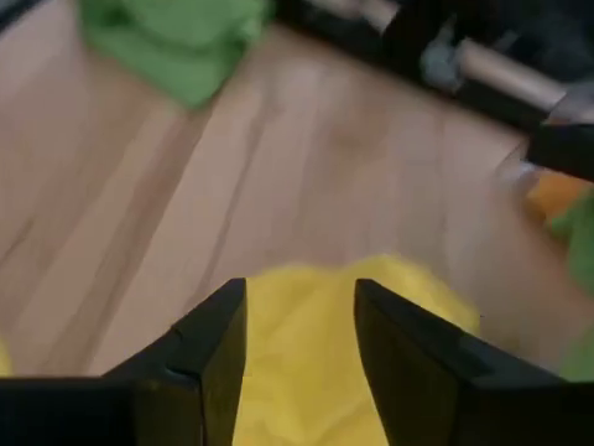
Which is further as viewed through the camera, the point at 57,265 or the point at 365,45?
the point at 365,45

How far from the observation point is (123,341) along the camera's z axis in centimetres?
21.9

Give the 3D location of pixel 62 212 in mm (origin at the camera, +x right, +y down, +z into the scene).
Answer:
(-151, -7, 246)

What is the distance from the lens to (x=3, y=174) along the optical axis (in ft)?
0.80

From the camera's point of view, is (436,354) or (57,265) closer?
(436,354)

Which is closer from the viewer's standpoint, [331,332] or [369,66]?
[331,332]

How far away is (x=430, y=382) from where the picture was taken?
69 millimetres

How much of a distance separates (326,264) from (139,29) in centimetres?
26.1

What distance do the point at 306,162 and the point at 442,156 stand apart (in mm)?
172

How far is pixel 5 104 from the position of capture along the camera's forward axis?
0.897 feet

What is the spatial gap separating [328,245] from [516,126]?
0.36 m

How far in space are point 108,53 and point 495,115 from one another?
453 millimetres

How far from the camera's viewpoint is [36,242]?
0.23 m

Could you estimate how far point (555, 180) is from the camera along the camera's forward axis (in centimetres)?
42.1

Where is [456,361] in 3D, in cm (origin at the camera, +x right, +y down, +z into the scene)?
(2.5, 2.2, 6.6)

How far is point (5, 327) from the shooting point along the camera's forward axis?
0.653 feet

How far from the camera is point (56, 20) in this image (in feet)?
1.12

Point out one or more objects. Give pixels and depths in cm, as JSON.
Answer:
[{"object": "yellow cloth", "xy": [298, 341], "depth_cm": 23.3}]
